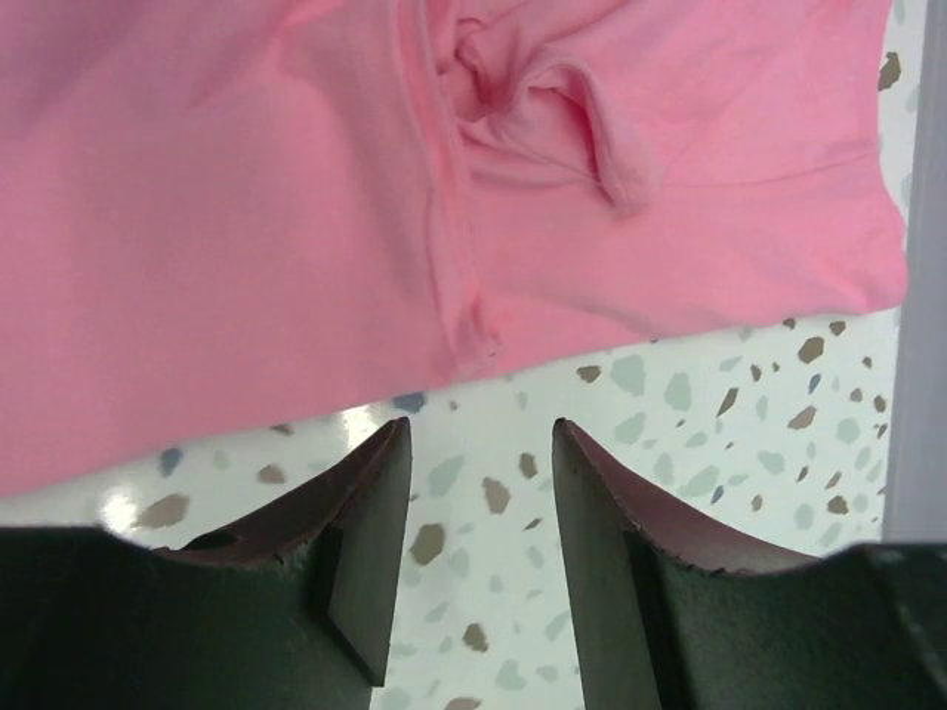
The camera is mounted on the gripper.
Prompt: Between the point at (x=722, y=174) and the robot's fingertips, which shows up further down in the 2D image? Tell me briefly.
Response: The robot's fingertips are further down in the 2D image.

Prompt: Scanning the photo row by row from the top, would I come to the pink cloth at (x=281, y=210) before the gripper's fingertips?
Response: Yes.

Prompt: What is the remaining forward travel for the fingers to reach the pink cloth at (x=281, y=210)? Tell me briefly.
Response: 3.8 inches forward.

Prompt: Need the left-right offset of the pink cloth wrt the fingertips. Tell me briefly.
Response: Approximately 2.9 inches to the left.

